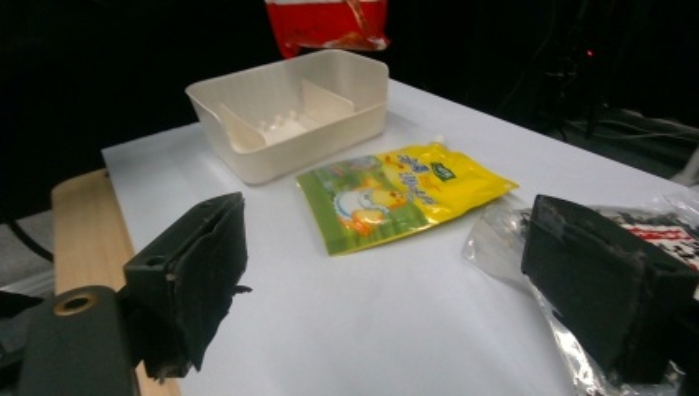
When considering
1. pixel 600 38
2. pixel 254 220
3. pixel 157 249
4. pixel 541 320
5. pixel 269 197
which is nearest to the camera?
pixel 157 249

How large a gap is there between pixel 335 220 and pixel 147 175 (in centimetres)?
27.6

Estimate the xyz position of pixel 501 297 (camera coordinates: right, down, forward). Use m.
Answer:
(0.119, 0.078, 0.278)

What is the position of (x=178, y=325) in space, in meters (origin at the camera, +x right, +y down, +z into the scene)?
(-0.030, 0.023, 0.063)

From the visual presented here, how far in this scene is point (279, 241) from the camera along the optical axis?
0.34 metres

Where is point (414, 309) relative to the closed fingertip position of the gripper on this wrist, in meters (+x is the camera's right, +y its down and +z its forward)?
(0.042, 0.079, 0.162)

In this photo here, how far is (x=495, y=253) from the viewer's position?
0.28 meters

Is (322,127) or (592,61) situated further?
(592,61)

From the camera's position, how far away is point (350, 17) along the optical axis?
1.253ft

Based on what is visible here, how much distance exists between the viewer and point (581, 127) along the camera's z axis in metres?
1.77

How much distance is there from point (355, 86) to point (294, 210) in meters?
0.23

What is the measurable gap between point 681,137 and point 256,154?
6.588 feet

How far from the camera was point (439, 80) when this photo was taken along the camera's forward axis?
5.258 feet

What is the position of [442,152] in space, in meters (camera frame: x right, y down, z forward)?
(0.114, -0.054, 0.434)

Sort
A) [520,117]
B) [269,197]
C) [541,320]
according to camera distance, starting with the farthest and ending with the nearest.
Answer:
[520,117], [269,197], [541,320]

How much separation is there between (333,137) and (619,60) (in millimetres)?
1399

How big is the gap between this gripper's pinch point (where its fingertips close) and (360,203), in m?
0.24

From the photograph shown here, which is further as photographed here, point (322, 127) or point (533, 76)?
point (533, 76)

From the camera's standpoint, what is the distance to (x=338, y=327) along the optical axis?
0.871 ft

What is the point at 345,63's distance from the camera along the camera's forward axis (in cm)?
52.2

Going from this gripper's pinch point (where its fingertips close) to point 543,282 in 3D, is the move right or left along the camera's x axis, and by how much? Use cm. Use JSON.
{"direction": "right", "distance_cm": 3.8}

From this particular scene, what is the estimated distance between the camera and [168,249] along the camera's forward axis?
0.07m

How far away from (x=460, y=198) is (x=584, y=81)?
1.81 metres

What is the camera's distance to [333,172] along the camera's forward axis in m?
0.40

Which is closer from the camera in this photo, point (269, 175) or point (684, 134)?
point (269, 175)

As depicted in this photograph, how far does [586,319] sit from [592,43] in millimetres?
2141

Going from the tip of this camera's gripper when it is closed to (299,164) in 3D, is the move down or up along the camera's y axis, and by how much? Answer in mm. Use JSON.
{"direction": "up", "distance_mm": 47}
